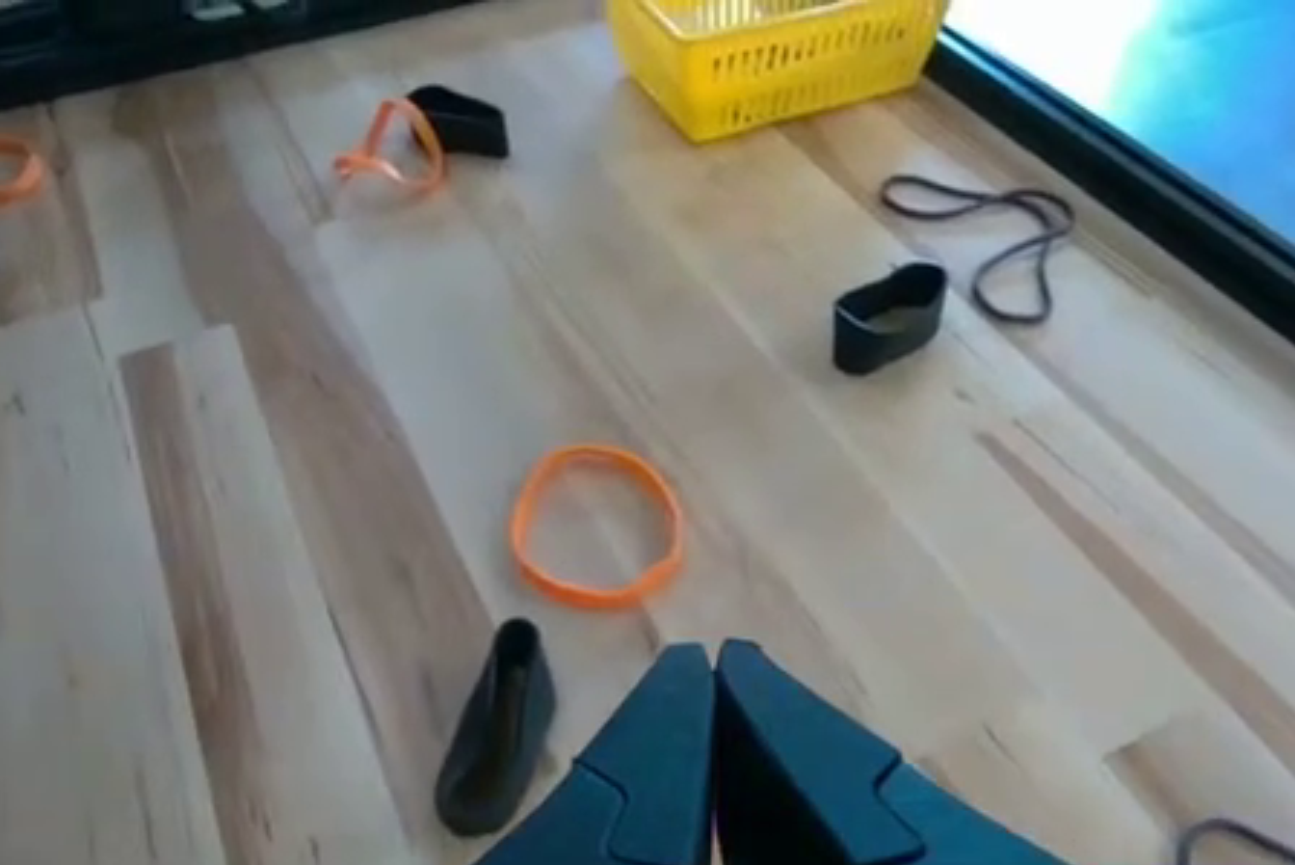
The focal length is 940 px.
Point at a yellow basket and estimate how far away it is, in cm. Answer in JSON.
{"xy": [744, 62], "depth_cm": 41.4}
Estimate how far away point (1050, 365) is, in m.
0.35
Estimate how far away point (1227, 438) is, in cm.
32.7
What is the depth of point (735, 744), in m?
0.08
